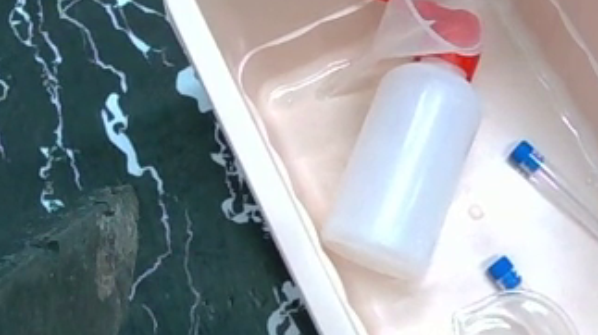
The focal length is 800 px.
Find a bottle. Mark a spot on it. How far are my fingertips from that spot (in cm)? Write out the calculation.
Where the fingertips would meet: at (368, 205), depth ≈ 14.9 cm
Bottle: at (426, 110), depth ≈ 41.6 cm
Forward = object depth − fingertip depth = 41.6 − 14.9 = 26.7 cm
Right of the fingertips ≈ 2.6 cm
Down from the fingertips ≈ -1.7 cm
Distance = √(forward² + right² + down²) = √(26.7² + 2.6² + (-1.7)²) = 26.9 cm
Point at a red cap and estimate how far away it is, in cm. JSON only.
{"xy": [452, 23], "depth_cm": 43.9}
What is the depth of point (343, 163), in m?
0.453
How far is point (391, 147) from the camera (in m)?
0.409
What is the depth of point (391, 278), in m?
0.434
